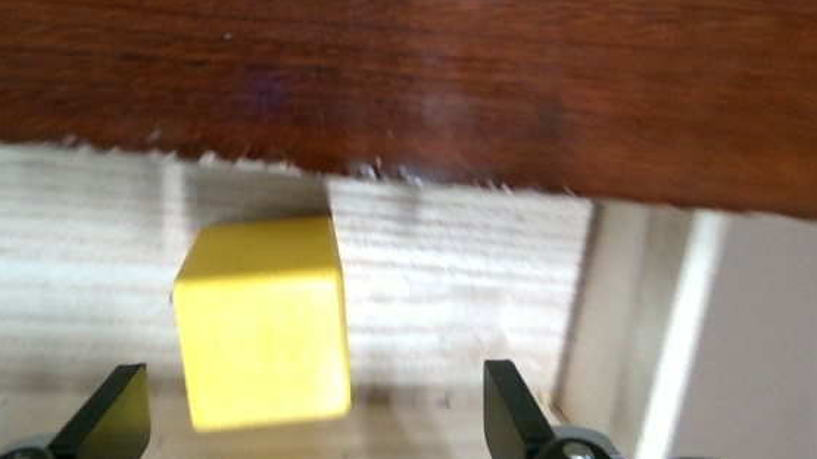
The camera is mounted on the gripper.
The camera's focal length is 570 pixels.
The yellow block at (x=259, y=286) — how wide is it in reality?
48 mm
